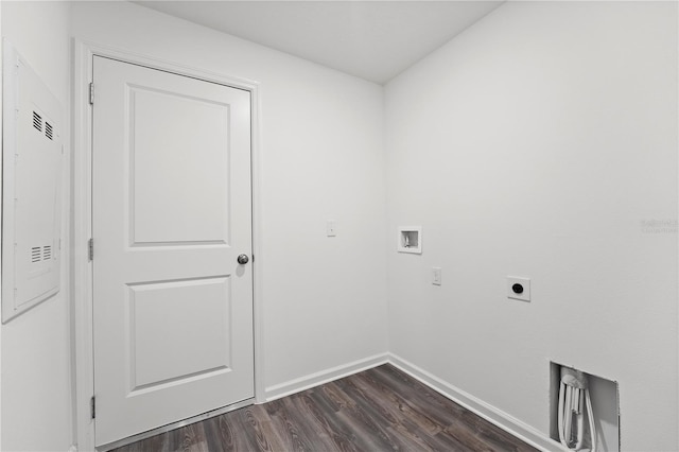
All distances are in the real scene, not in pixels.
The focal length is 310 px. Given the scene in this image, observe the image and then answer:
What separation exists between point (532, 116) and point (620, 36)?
0.42 metres

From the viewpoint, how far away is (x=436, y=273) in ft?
7.11

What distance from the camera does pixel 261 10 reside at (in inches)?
69.2

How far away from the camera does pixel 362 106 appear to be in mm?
2561

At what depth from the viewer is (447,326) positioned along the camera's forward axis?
210 centimetres

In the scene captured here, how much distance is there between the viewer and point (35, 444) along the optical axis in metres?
1.09

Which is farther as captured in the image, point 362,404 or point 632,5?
point 362,404

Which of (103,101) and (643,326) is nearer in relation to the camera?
(643,326)

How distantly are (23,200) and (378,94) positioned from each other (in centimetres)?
238

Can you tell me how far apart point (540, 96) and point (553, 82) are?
8 cm

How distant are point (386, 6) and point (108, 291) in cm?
218

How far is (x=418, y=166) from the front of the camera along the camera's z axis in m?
2.32

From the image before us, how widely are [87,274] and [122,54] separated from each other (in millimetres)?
1170

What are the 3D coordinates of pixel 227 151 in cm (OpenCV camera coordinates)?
(-71, -47, 196)

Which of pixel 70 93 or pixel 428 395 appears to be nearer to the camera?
pixel 70 93

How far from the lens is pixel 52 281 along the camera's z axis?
1270 mm

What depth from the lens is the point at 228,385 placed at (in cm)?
195

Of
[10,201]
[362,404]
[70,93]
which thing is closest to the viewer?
[10,201]

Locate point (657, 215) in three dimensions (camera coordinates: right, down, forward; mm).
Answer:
(1243, -39, 1211)

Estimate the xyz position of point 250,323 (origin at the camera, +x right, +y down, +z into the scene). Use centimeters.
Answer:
(-58, 64, 203)

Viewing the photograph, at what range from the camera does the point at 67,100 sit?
1.50 m

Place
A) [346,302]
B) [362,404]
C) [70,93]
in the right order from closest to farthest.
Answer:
[70,93] < [362,404] < [346,302]

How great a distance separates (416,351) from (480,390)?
0.54m
